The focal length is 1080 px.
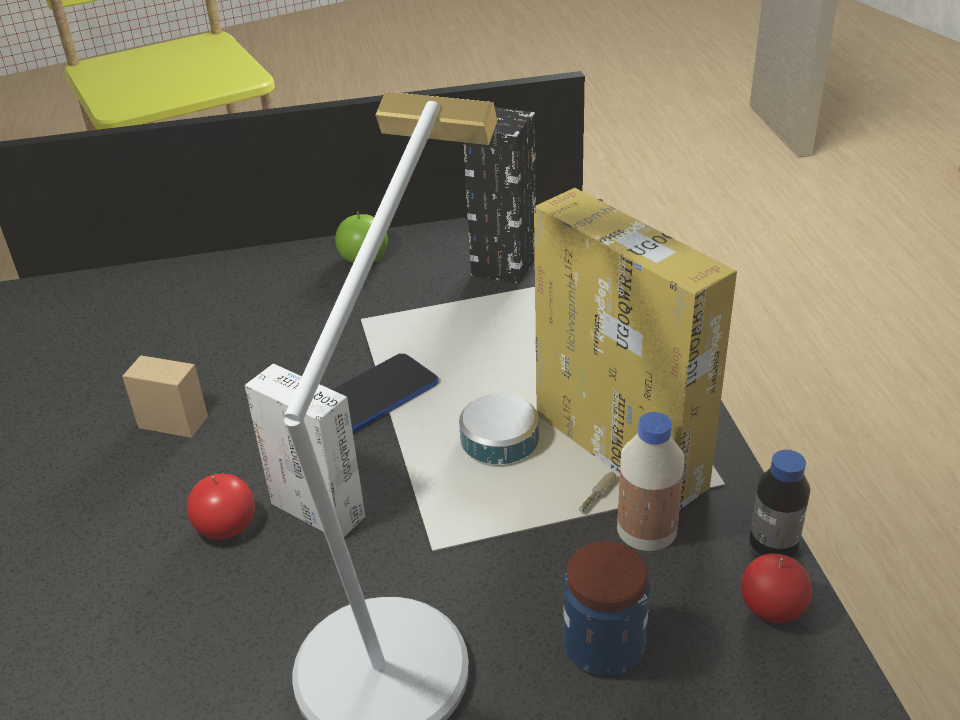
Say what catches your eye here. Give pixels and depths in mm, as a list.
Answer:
- phone [385,388]: 1235 mm
- plug [599,490]: 1088 mm

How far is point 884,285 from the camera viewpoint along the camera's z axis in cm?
263.0

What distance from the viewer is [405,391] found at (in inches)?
48.38

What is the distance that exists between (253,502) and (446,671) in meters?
0.276

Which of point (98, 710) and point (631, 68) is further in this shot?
point (631, 68)

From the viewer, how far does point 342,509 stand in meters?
1.048

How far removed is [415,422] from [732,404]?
1.263m

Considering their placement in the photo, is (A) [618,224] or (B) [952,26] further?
(B) [952,26]

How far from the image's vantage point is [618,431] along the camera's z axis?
1.086 m

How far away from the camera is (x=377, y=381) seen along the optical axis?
1.245 metres

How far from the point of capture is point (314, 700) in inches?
35.41

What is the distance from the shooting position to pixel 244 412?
1.227 m

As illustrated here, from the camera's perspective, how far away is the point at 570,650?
3.045ft

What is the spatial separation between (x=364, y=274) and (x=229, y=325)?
667 millimetres

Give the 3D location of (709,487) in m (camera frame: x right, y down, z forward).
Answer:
(0.234, 0.130, 1.096)

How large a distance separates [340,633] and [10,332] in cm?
69.1

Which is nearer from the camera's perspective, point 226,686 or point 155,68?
point 226,686

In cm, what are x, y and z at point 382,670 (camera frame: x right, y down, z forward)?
(-8.3, 26.6, 92.0)
